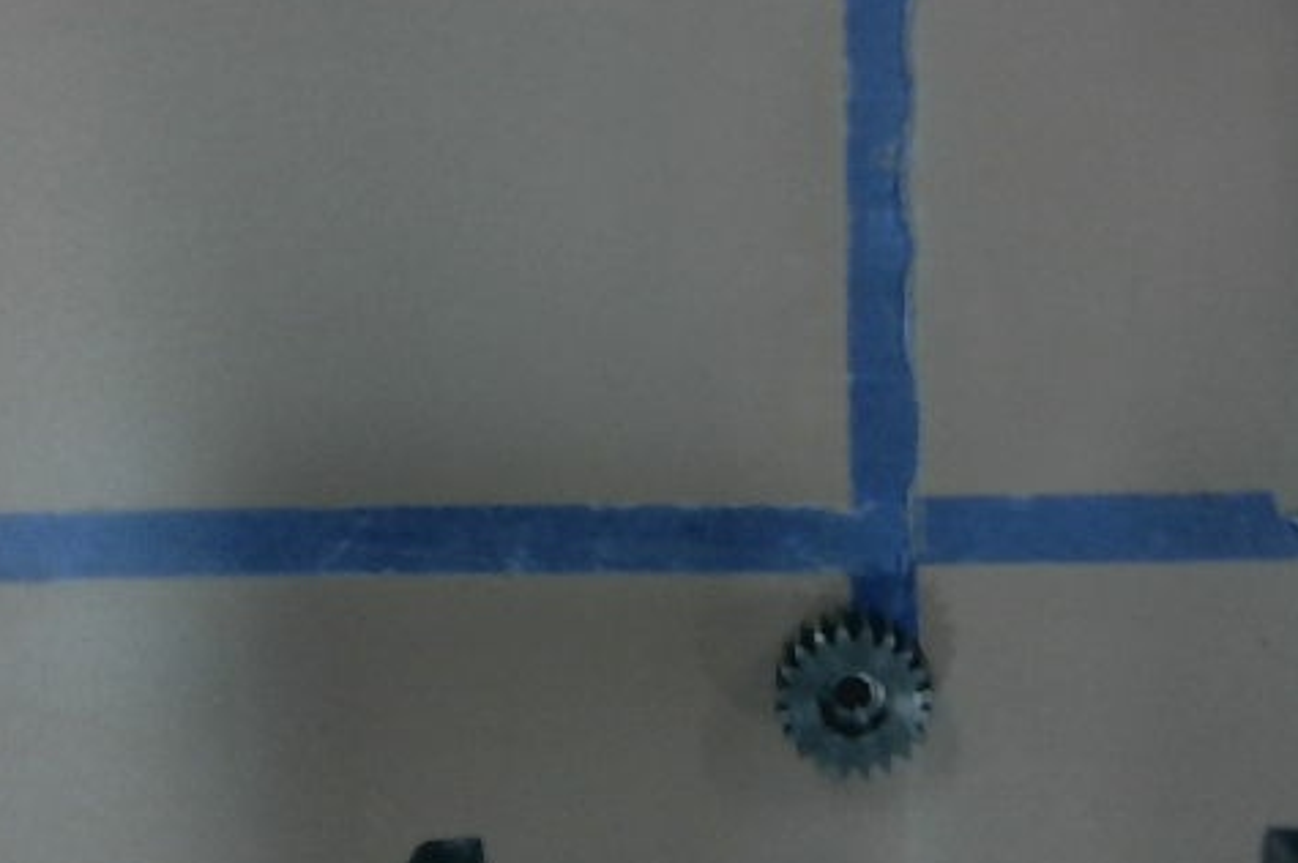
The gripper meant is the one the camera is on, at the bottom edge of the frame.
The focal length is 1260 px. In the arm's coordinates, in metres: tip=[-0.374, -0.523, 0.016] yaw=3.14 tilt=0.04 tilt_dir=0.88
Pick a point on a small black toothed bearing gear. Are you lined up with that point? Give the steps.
Small black toothed bearing gear: at (853, 675)
Going straight down, the gripper lands at: (856, 774)
Gap right in the picture ≈ -0.001 m
Gap up in the picture ≈ 0.018 m
Picture right, in the arm's axes = (cos(yaw), sin(yaw)) = (cos(3.14), sin(3.14)) = (-1.000, 0.002)
Picture up, in the arm's axes = (-sin(yaw), cos(yaw)) = (-0.002, -1.000)
Move = gap right × picture right + gap up × picture up = -0.001 × (-1.000, 0.002) + 0.018 × (-0.002, -1.000) = (0.001, -0.018) m
Target = tip + move = (-0.374, -0.523) + (0.001, -0.018) = (-0.373, -0.541) m
Length of the move = √(0.001² + (-0.018)²) = 0.018 m
Lined up (within 0.02 m)? 0.018 < 0.02, so yes
